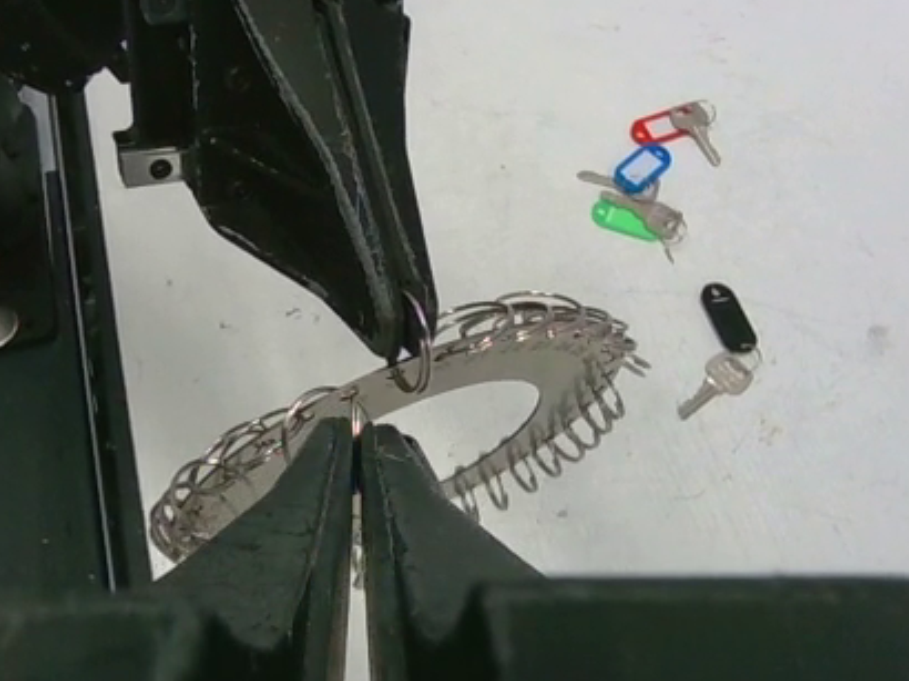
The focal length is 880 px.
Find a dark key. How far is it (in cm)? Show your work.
Pixel: (728, 320)
Opposite edges: (712, 285), (744, 351)
Size in pixels = √((744 - 712)² + (351 - 285)²) = 73 px
Physical size ≈ 4.5 cm
Depth = focal length · physical size / size in pixels = 880 · 4.5 / 73 = 54.2 cm
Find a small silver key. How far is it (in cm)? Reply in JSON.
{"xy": [728, 375], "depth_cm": 50.5}
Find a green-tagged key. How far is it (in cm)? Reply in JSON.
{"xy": [615, 220], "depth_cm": 56.2}
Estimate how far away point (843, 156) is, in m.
0.579
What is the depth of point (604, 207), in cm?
56.7
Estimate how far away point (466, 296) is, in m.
0.541
